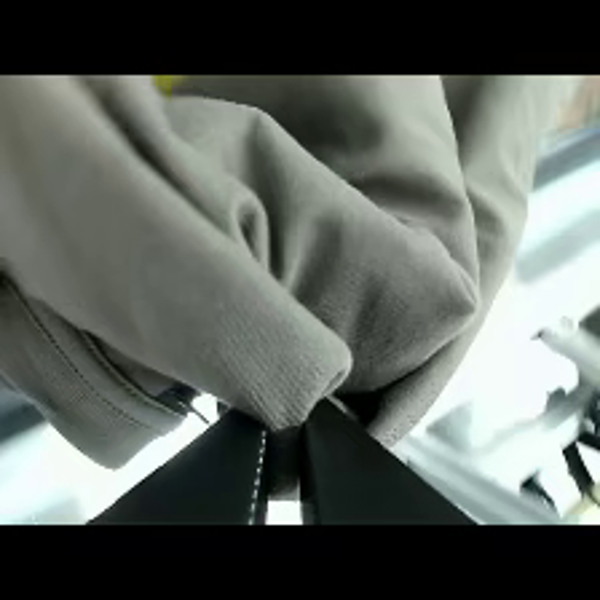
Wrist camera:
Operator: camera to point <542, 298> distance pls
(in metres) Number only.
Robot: 0.479
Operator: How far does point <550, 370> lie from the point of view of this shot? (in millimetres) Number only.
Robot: 525
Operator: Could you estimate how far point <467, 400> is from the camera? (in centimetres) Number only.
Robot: 46.5
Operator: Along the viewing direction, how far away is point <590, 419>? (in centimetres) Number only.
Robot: 60.0
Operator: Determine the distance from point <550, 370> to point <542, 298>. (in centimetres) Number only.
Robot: 7.8
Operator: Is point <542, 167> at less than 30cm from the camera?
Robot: no
